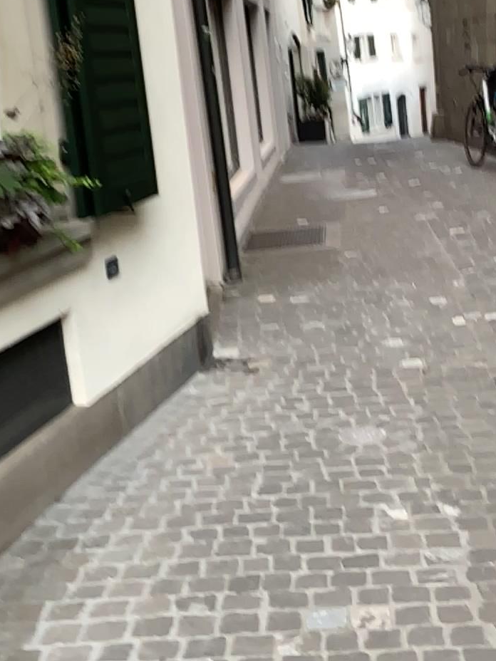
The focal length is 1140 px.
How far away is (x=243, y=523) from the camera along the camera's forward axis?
362cm

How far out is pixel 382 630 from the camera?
293 cm

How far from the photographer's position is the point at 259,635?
9.68ft

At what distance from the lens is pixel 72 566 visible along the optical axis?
3.42 m

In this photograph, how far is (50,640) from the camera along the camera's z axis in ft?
9.90

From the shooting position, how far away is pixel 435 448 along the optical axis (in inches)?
162

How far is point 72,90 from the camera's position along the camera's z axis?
13.3 feet

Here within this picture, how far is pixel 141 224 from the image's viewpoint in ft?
15.8

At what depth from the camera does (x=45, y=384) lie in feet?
13.2
